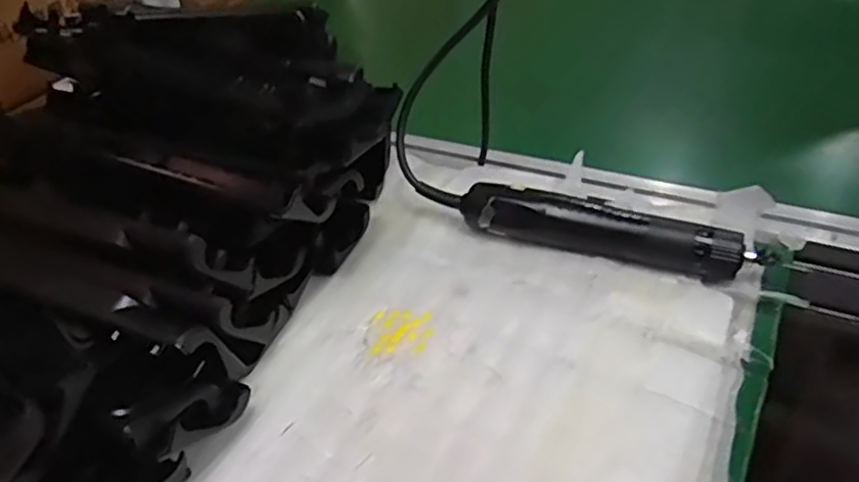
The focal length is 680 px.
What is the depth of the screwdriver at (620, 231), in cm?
50.1
